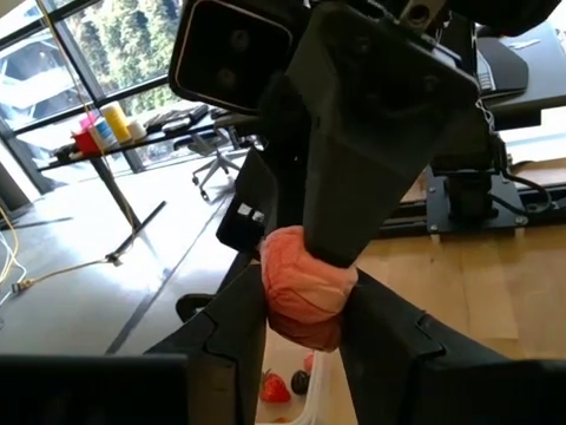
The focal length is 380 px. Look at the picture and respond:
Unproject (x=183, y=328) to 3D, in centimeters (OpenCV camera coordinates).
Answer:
(-1.8, 2.1, 6.7)

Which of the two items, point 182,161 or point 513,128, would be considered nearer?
point 513,128

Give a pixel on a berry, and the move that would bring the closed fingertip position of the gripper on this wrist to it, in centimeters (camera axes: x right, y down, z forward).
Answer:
[300, 381], offset (1.3, 16.6, 30.9)

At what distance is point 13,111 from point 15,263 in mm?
1640

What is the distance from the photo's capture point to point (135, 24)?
2.936 m

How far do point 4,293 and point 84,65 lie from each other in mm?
1949

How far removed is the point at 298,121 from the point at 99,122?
220.7 centimetres

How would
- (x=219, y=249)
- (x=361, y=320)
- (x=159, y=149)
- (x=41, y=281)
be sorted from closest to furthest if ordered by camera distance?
(x=361, y=320) < (x=219, y=249) < (x=41, y=281) < (x=159, y=149)

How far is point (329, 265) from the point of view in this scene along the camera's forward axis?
9.4 centimetres

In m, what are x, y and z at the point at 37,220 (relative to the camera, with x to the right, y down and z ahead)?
(-2.476, 0.077, 3.721)

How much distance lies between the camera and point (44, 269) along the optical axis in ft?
9.090

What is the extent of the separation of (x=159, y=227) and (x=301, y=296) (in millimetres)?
2846

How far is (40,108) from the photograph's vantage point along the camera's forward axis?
3.580 metres

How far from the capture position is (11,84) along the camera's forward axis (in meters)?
3.492

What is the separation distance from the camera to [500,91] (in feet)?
2.404

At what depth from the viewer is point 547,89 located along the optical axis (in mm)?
709

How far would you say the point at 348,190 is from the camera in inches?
3.81

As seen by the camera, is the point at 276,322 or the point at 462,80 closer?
the point at 276,322

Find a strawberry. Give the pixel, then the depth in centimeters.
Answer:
[274,386], 41.6 centimeters
